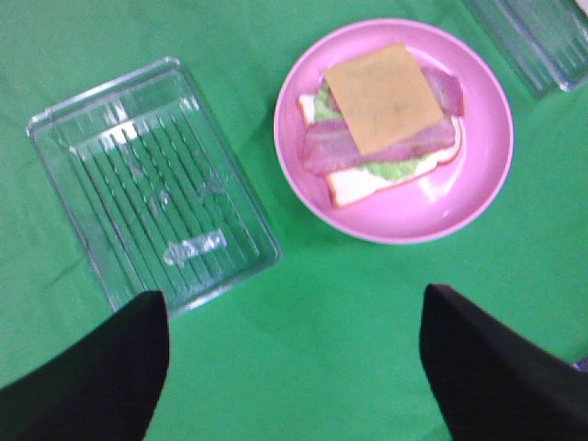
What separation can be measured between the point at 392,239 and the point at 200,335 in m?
0.18

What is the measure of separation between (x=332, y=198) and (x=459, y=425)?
301mm

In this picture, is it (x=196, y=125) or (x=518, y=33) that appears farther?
(x=518, y=33)

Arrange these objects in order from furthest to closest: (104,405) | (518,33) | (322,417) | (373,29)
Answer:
(518,33), (373,29), (322,417), (104,405)

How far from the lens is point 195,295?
390 millimetres

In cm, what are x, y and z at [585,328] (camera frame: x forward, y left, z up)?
(40.5, -26.0, -11.4)

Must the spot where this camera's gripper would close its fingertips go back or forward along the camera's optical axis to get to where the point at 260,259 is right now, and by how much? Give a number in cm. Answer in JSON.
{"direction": "forward", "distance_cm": 27.8}

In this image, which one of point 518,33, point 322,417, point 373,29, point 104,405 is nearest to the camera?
point 104,405

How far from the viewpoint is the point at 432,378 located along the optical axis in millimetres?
114

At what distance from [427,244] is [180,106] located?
25.9 centimetres

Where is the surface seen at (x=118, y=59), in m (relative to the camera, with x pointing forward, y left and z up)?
(0.426, 0.162, 0.131)

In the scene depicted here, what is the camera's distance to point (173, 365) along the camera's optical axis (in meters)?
0.38

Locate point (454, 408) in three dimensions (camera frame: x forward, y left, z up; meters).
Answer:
(0.102, -0.036, -0.047)

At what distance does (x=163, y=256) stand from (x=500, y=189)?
0.31 meters

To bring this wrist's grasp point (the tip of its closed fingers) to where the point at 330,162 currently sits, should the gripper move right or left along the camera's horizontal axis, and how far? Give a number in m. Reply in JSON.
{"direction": "right", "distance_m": 0.033}

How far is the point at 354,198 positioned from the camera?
39.1 cm

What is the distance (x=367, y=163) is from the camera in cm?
39.1

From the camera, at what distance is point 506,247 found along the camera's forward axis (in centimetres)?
41.3

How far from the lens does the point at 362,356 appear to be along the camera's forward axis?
1.278ft

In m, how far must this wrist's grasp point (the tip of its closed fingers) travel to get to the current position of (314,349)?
0.28

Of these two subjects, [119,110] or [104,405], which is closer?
[104,405]

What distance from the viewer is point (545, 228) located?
41.8 cm

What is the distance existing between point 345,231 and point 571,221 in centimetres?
21.6

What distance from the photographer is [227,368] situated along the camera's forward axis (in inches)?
15.03

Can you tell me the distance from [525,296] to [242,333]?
0.25 metres

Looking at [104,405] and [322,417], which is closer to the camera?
[104,405]

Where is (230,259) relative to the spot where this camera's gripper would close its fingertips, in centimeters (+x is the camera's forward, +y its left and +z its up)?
(27.6, 5.4, -2.0)
